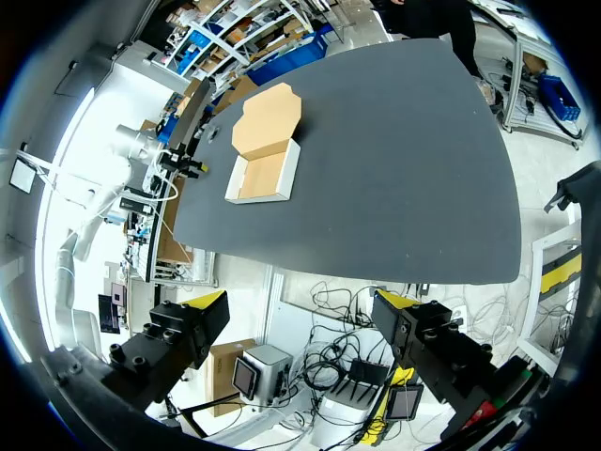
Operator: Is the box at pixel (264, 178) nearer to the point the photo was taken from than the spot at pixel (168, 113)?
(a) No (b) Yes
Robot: b
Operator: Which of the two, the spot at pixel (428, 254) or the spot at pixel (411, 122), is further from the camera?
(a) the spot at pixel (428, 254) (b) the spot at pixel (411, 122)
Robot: b
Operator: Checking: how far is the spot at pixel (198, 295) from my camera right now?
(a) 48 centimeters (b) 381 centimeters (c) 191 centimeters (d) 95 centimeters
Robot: c
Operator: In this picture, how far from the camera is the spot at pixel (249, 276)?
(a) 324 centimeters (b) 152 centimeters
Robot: b
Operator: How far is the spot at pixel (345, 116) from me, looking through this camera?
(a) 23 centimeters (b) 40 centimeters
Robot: b
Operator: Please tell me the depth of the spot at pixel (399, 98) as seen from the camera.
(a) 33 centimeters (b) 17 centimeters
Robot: a
